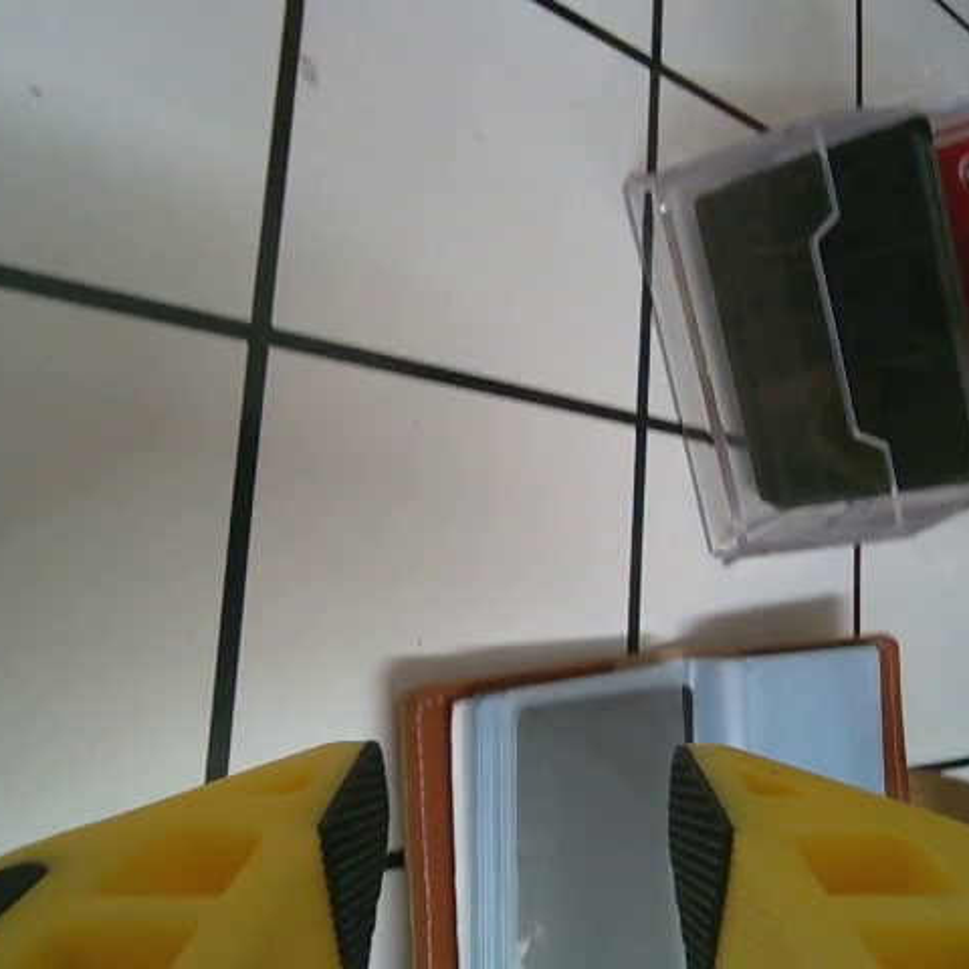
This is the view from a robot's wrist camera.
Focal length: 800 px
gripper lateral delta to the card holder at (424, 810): 1.9 cm left
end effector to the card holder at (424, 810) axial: 4.1 cm
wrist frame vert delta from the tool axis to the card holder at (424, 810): 5.1 cm down
